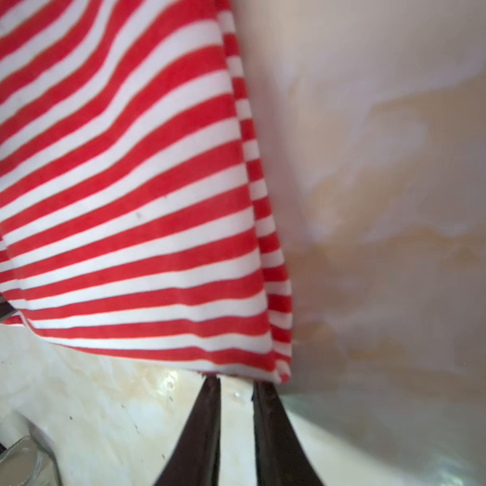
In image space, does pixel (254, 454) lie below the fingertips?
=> Yes.
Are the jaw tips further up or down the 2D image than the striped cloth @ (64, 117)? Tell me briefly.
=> The jaw tips are further down in the 2D image.
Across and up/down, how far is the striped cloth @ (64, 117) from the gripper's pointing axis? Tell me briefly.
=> Move 0.053 metres to the left and 0.079 metres up.
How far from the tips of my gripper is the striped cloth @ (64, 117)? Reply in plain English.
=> Straight-line range from the fingertips to the striped cloth @ (64, 117): 0.100 metres.
